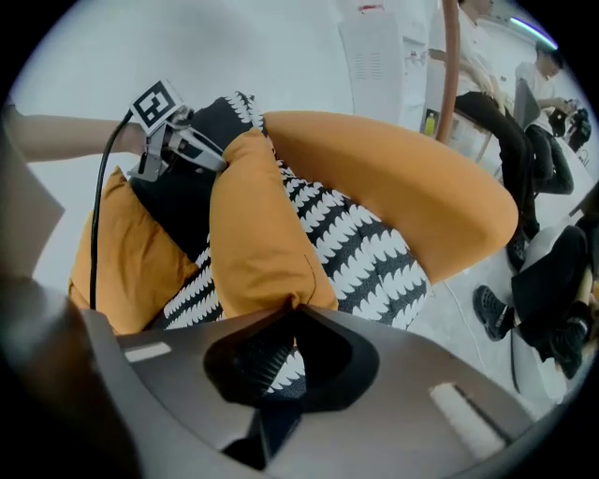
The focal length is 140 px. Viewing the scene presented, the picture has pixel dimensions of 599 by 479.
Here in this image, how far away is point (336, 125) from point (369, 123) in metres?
0.056

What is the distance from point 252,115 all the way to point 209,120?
0.126m

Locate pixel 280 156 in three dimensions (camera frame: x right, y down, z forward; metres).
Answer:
(-0.055, -0.252, 0.408)

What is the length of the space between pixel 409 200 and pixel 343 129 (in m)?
0.149

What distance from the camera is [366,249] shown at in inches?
8.55

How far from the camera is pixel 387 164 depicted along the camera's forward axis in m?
0.151

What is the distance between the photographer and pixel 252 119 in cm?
33.6

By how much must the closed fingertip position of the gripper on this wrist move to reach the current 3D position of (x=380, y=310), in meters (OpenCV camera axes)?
(0.141, 0.066, 0.089)

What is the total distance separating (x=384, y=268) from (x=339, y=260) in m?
0.074

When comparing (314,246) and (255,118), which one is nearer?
(314,246)

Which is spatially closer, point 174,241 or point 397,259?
point 397,259

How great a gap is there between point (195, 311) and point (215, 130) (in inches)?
19.03

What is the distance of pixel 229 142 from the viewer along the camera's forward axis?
13.62 inches

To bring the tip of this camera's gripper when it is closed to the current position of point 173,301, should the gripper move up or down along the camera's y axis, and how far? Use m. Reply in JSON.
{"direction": "down", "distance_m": 0.122}

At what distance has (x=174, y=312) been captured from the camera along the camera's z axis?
0.275 metres

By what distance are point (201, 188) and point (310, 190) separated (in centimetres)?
31.5

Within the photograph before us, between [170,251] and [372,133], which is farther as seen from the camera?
[170,251]

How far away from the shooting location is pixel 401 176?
0.471 ft

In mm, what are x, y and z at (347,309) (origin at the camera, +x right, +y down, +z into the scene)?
(79, 115, 203)

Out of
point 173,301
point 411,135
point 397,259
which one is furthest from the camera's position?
point 173,301

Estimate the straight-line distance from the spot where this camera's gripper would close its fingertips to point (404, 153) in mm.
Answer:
206

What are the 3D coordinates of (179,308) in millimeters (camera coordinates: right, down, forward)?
(-305, 184, 278)

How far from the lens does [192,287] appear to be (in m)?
0.300

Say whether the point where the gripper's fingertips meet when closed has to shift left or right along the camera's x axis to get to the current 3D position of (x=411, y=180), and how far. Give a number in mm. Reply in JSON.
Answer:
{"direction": "right", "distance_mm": 141}

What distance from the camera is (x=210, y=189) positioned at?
0.368 meters

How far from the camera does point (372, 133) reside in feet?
0.515

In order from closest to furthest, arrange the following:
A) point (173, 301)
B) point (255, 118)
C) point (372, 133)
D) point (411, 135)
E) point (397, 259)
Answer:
point (411, 135), point (372, 133), point (397, 259), point (173, 301), point (255, 118)
